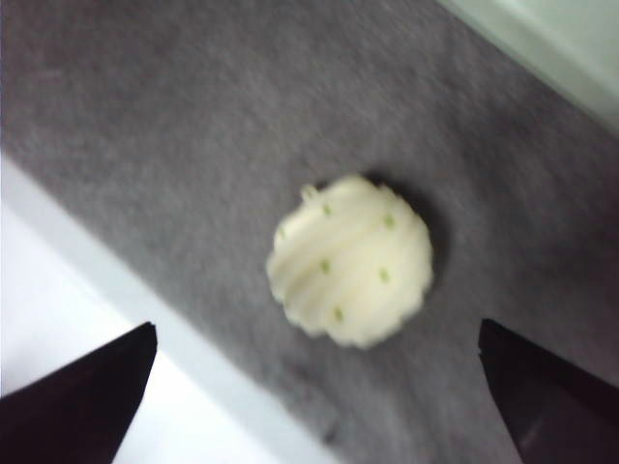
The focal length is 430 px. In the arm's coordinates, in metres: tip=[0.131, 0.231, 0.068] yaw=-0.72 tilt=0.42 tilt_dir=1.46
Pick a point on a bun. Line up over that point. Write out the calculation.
Bun: pixel (350, 259)
Going straight down, the gripper lands at: (336, 317)
Offset right in the picture: about 0.005 m
Offset up in the picture: about 0.019 m
Picture right, in the arm's axes = (cos(yaw), sin(yaw)) = (cos(-0.72), sin(-0.72)) = (0.752, -0.659)
Picture up, in the arm's axes = (-sin(yaw), cos(yaw)) = (0.659, 0.752)
Move = offset right * picture right + offset up * picture up = 0.005 * (0.752, -0.659) + 0.019 * (0.659, 0.752) = (0.016, 0.011) m
Target = tip + move = (0.131, 0.231) + (0.016, 0.011) = (0.147, 0.242) m
Length of the move = sqrt(0.016^2 + 0.011^2) = 0.019 m
Lined up before moving (within 0.02 m)? 0.019 < 0.02, so yes
